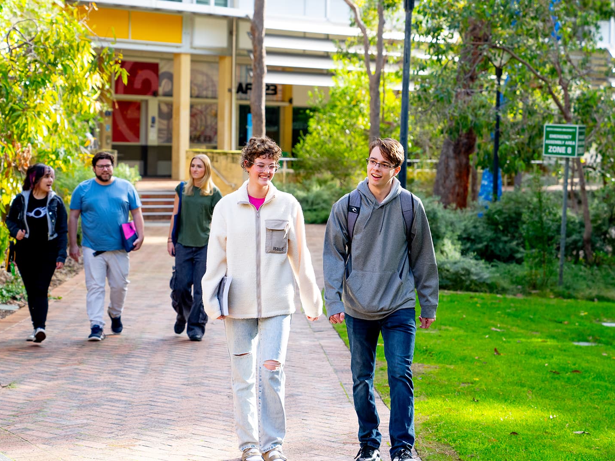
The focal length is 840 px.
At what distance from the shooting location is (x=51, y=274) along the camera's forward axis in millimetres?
8342

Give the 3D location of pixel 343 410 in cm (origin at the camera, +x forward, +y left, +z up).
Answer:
(637, -27, -136)

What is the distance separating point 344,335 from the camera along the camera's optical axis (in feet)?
30.9

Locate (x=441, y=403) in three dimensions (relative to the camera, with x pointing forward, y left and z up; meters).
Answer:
(6.56, -1.03, -1.33)

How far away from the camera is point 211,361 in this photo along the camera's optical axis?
7908mm

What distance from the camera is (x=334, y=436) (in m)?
5.66

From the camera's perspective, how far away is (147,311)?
10.6m

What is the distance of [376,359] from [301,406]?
216 centimetres

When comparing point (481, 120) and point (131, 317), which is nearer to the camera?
point (131, 317)

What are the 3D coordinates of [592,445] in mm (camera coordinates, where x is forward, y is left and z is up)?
(5587, -1858, -1403)

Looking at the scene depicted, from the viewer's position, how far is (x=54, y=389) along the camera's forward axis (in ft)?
21.9

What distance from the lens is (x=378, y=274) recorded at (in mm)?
4872

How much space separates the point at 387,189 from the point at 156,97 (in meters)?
29.5

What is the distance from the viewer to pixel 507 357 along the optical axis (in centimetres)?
860

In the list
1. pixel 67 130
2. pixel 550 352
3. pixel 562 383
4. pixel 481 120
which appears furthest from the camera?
pixel 481 120

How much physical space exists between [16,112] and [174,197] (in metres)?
16.6

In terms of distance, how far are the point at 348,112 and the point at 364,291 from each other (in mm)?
23393

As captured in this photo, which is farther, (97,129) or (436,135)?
(436,135)

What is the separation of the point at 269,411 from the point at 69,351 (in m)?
3.83

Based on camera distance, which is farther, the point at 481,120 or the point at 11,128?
the point at 481,120

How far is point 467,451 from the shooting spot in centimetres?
534

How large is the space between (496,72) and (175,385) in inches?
498

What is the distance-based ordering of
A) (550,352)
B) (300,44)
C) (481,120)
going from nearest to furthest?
(550,352) → (481,120) → (300,44)
